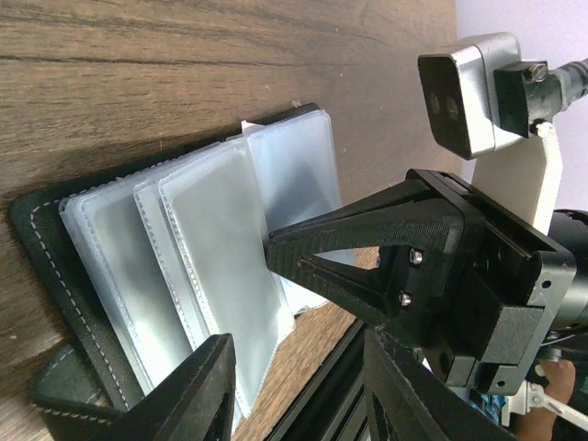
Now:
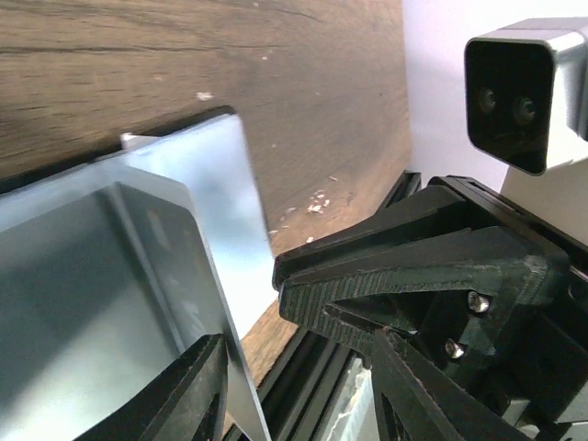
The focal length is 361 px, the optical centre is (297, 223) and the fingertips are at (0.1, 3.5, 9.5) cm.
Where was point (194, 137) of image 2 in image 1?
[293, 131]
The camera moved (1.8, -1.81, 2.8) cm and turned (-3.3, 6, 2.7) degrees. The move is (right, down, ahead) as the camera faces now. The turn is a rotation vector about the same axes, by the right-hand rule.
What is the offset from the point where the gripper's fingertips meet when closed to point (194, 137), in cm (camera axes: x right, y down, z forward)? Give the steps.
In image 1: (293, 131)
Lens distortion: small
Corrected for the turn = (293, 131) rotated by (3.3, -6, -2.7) degrees = (250, 109)
Shift in x = 250 - 194 = 56 px
Pixels from centre = 250 - 297 = -47 px
Depth = (focal length × move right - pixels from centre × move ahead) / shift = (361 × 1.8 - (-47) × 2.8) / 56 = (649.8 - (-131.6)) / 56 = 781.4 / 56 = 14.0 cm
Right of the camera = (x - centre x) × depth / focal length = (194 - 297) × 14.0 / 361 = -4.0 cm
Down from the camera = (y - centre y) × depth / focal length = (137 - 223) × 14.0 / 361 = -3.3 cm
Offset = (right, down, depth) - fingertips = (-4.0, -3.3, 14.0) - (0.1, 3.5, 9.5) = (-4.1, -6.8, 4.5) cm
If I closed now, would that point be between the fingertips? no
